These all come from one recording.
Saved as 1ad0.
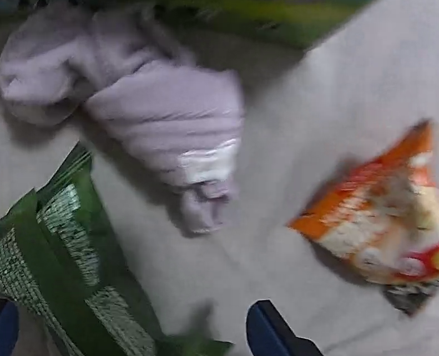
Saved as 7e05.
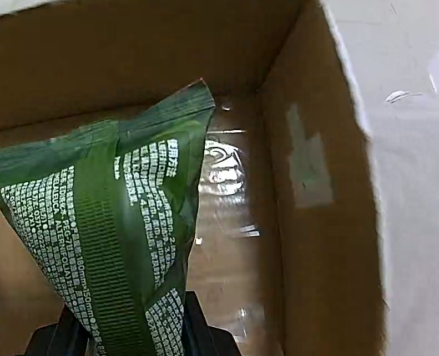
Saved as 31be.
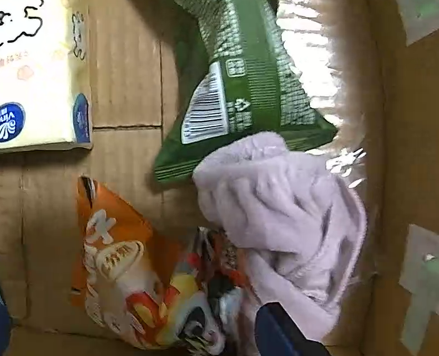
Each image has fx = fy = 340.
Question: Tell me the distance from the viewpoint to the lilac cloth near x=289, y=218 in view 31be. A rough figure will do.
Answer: About 113 mm.

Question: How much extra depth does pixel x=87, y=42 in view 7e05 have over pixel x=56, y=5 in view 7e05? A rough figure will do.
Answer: 29 mm behind.

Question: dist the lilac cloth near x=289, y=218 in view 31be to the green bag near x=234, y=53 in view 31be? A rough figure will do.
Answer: Looks like 59 mm.

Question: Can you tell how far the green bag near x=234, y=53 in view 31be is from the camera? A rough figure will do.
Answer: I'd say 115 mm.

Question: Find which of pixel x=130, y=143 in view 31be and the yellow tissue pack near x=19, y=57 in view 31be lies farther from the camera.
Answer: That's pixel x=130, y=143 in view 31be.

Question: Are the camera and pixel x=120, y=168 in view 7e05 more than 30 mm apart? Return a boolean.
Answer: True

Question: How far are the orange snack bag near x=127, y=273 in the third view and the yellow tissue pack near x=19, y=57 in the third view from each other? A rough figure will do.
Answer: Close to 102 mm.

